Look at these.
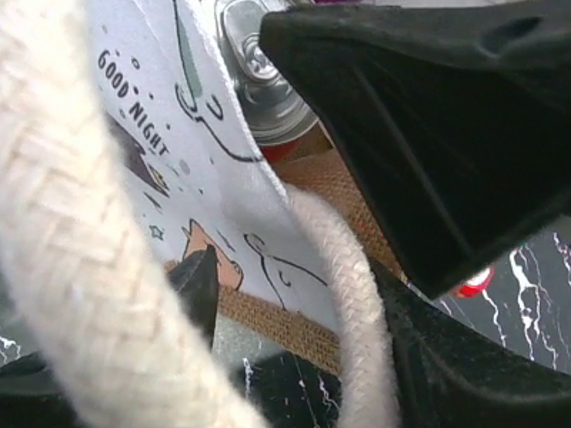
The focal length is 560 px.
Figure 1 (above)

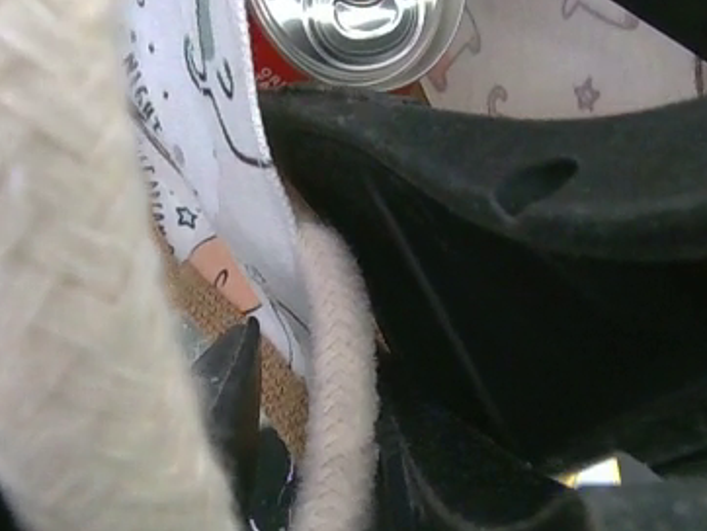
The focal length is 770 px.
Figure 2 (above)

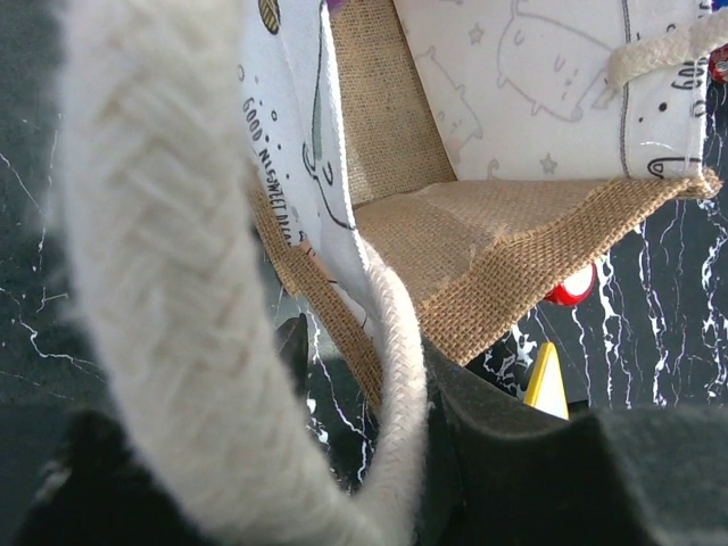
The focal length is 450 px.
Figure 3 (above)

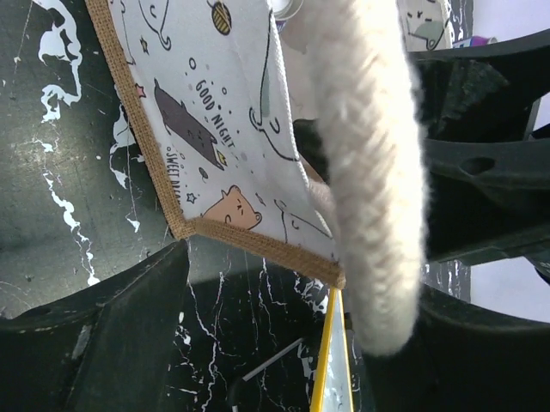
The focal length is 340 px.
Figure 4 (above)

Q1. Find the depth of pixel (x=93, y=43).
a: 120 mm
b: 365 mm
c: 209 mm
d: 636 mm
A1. c: 209 mm

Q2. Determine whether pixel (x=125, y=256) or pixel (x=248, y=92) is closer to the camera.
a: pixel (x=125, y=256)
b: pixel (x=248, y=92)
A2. b: pixel (x=248, y=92)

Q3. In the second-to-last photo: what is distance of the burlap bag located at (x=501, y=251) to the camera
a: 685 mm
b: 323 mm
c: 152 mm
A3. c: 152 mm

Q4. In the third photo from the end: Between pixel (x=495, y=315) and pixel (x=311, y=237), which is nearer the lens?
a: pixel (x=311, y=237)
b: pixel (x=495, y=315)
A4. b: pixel (x=495, y=315)

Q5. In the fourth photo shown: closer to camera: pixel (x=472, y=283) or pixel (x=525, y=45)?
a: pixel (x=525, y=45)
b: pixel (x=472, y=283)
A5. a: pixel (x=525, y=45)

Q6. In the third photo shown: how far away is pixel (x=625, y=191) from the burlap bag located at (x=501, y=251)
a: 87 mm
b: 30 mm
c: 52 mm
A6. c: 52 mm

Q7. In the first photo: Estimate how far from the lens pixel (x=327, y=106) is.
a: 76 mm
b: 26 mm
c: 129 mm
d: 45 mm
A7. c: 129 mm

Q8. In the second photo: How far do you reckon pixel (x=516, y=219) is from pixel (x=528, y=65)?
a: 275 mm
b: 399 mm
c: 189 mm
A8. c: 189 mm

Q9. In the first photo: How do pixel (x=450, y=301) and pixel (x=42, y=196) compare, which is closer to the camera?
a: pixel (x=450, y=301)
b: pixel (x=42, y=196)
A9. b: pixel (x=42, y=196)

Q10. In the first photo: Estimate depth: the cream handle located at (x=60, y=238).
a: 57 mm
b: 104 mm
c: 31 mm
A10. a: 57 mm

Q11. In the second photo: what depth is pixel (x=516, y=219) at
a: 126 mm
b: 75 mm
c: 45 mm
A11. b: 75 mm

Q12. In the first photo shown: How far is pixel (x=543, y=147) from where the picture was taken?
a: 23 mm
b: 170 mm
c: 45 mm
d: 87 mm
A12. d: 87 mm

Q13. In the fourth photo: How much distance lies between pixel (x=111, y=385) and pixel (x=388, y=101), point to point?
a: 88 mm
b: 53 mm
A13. a: 88 mm

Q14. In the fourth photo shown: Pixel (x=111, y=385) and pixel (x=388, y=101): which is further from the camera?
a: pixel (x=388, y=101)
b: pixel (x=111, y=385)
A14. b: pixel (x=111, y=385)

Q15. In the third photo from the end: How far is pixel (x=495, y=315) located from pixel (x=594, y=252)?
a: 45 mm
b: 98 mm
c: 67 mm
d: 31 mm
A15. d: 31 mm

